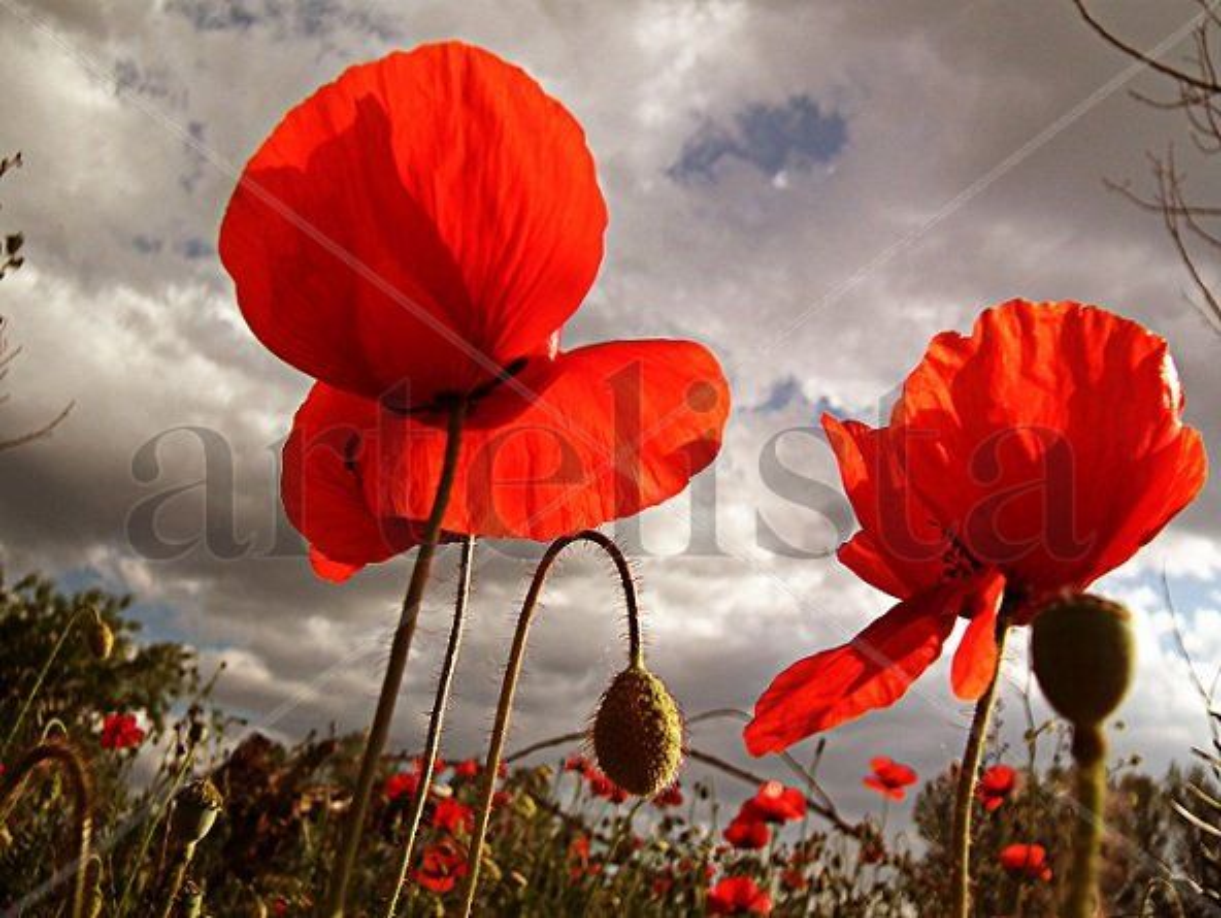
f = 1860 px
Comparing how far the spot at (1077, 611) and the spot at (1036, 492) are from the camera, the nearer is the spot at (1077, 611).
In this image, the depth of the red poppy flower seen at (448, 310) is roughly 259 mm.
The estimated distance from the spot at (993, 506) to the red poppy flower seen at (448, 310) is 81 mm.
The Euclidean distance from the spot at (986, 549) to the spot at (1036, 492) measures 12 mm.
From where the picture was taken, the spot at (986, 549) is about 266 mm away.
